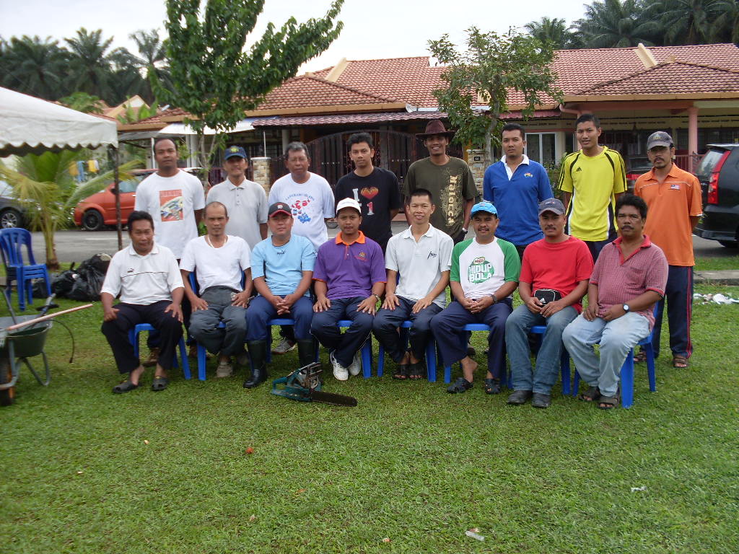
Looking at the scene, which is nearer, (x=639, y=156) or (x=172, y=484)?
(x=172, y=484)

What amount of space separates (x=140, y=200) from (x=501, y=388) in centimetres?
352

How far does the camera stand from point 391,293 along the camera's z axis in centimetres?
554

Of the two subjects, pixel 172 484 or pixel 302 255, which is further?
pixel 302 255

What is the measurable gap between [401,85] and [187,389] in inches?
710

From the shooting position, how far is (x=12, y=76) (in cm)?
5322

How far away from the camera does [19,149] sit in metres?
7.68

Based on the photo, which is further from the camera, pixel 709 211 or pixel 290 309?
pixel 709 211

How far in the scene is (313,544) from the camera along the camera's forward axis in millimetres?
2986

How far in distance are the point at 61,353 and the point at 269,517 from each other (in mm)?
4072

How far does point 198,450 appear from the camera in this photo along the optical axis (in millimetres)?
4051

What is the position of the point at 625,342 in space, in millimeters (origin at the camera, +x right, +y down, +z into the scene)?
(1705, 435, 4418)

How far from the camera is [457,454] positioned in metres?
3.88

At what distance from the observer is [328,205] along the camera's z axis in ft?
20.1

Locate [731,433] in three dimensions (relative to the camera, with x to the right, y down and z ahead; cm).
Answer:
(217, 94, 398)

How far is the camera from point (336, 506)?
3322 mm

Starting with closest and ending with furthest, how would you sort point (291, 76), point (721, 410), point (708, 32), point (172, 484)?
point (172, 484)
point (721, 410)
point (291, 76)
point (708, 32)

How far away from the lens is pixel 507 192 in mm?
5605

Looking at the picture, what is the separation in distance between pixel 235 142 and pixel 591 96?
430 inches

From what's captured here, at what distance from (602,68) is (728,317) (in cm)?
1813

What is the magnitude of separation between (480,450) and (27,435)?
2934mm

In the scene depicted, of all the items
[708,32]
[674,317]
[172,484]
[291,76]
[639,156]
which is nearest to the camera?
[172,484]

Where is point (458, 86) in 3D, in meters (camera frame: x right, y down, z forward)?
(1.92, -4.09, 14.27)
